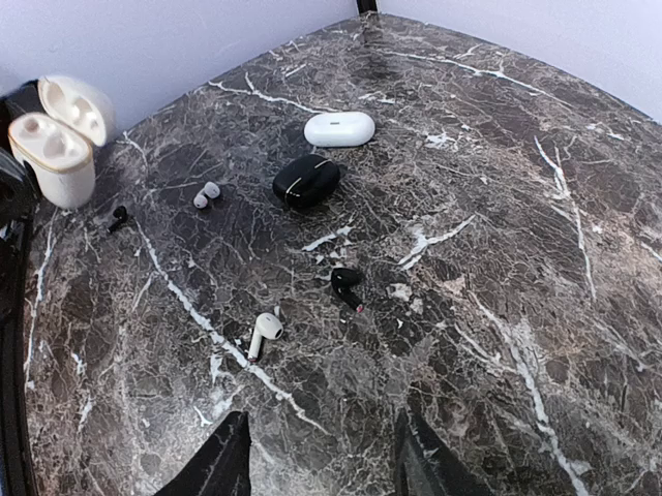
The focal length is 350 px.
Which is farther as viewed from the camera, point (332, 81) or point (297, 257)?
point (332, 81)

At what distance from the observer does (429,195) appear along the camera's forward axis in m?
0.265

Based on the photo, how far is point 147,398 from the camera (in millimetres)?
213

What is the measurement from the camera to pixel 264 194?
1.014 ft

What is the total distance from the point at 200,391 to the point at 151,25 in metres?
0.554

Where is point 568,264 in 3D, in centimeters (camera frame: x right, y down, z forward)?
(16.8, 1.0, 20.1)

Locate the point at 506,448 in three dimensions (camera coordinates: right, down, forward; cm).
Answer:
(9.8, 10.5, 14.9)

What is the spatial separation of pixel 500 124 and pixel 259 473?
34.8cm

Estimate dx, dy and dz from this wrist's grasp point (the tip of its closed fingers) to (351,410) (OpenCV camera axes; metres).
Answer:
(0.016, 0.039, 0.091)

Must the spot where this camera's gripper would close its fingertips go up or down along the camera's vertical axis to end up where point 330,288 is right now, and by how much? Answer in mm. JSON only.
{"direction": "up", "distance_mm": 25}

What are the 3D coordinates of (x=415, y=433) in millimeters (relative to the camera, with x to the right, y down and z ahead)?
(24, 46, 78)

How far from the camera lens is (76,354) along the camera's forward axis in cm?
24.9

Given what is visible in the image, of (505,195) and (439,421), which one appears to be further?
(505,195)

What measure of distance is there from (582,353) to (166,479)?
0.266 m

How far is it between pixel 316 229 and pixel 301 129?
0.144 m

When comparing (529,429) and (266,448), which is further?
(266,448)

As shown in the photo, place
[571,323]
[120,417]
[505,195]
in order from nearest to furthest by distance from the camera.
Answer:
[571,323], [120,417], [505,195]

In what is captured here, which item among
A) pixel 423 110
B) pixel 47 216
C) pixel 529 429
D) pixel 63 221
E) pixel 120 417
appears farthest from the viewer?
pixel 47 216

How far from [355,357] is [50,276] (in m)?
0.353

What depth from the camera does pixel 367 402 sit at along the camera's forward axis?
0.606ft

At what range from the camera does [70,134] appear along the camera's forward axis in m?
0.116

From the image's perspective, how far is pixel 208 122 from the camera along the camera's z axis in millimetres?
424

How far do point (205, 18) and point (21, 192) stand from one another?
1.742ft

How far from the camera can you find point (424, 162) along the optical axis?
289 mm

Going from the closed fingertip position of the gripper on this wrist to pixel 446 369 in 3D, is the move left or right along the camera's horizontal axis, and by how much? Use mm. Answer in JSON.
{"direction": "right", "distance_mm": 71}

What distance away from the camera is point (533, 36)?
37.1 cm

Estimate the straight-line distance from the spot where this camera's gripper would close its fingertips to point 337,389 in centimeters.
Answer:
10.5
